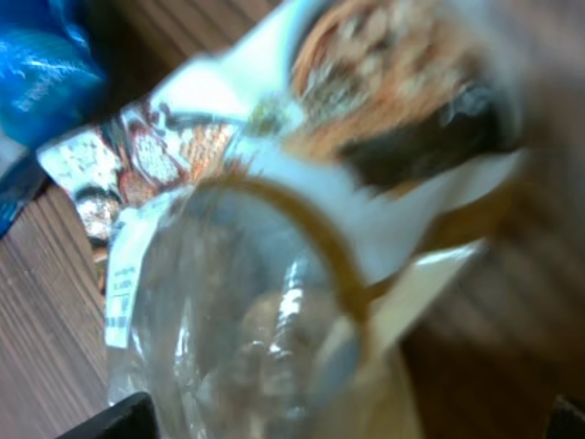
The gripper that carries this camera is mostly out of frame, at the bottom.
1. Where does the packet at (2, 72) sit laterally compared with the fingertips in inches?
left by 3.4
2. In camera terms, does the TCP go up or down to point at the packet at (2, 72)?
up
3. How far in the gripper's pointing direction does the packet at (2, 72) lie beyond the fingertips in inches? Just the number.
1.9
